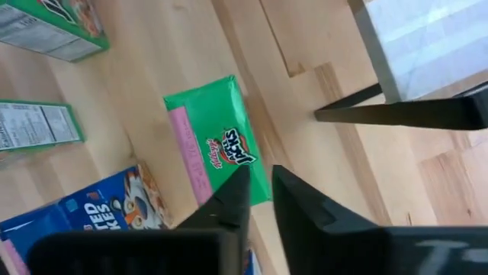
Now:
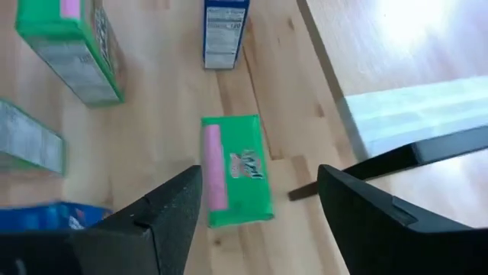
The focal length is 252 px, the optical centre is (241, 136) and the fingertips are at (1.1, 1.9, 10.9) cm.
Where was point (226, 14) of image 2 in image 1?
out of view
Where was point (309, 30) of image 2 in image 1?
out of view
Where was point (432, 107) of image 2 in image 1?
out of view
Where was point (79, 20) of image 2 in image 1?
out of view
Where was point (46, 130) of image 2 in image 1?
[45, 105]
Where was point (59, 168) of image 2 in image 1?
[75, 136]
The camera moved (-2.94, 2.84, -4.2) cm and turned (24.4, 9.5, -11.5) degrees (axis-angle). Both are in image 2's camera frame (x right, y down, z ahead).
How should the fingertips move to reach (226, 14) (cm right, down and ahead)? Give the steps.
Match in image 1: out of view, so can't triangulate
Depth ~ 23.7 cm
Right of the camera = (x - centre x) * depth / focal length = (226 - 241) * 23.7 / 252 = -1.4 cm
Down from the camera = (y - centre y) * depth / focal length = (14 - 136) * 23.7 / 252 = -11.5 cm
From the fingertips = (right, down, depth) - fingertips = (-1.4, -11.5, 23.7) - (1.1, 1.9, 10.9) = (-2.5, -13.4, 12.8) cm
Between the fingers? no
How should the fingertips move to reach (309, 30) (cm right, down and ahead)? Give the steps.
Match in image 1: out of view, so can't triangulate
Depth ~ 18.2 cm
Right of the camera = (x - centre x) * depth / focal length = (309 - 241) * 18.2 / 252 = 4.9 cm
Down from the camera = (y - centre y) * depth / focal length = (30 - 136) * 18.2 / 252 = -7.7 cm
From the fingertips = (right, down, depth) - fingertips = (4.9, -7.7, 18.2) - (1.1, 1.9, 10.9) = (3.8, -9.6, 7.3) cm
Between the fingers? no
